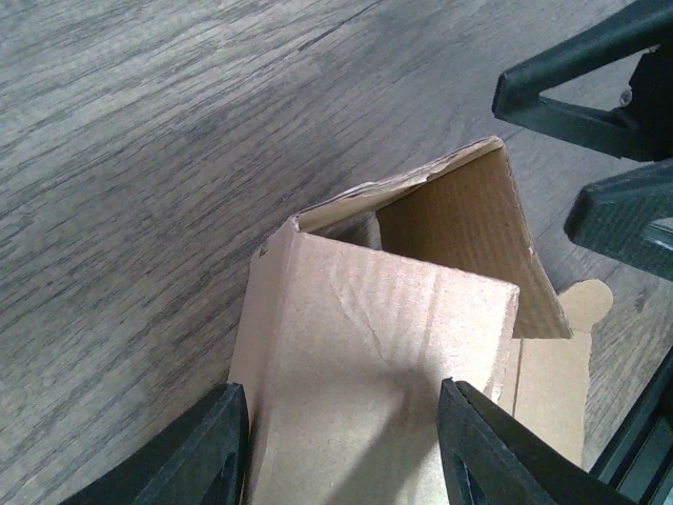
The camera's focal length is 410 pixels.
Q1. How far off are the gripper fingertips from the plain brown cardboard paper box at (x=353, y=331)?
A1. roughly 19 millimetres

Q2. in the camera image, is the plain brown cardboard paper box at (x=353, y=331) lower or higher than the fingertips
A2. higher

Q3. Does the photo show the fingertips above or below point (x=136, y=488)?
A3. above

